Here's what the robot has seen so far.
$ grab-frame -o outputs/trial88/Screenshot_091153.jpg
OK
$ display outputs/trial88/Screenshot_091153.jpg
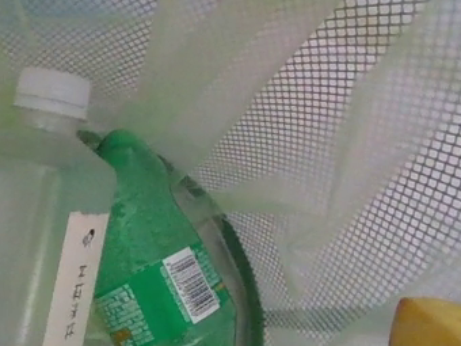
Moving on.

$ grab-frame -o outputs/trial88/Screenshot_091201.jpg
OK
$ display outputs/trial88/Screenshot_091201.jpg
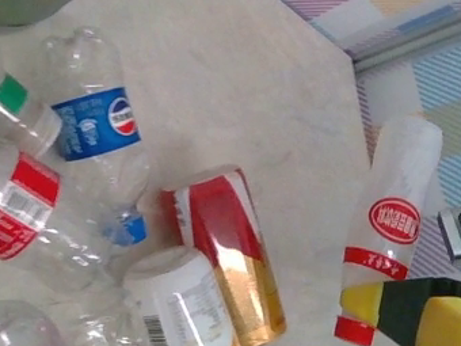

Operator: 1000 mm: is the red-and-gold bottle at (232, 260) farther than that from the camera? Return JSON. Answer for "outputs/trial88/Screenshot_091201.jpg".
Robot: {"answer": false}
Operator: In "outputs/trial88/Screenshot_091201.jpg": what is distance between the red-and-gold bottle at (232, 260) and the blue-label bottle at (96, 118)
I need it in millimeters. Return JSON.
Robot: {"answer_mm": 154}
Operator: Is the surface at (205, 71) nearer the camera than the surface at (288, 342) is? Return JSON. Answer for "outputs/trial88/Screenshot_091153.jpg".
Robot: {"answer": true}
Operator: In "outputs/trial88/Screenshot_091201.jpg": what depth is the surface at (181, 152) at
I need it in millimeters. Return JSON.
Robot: {"answer_mm": 501}
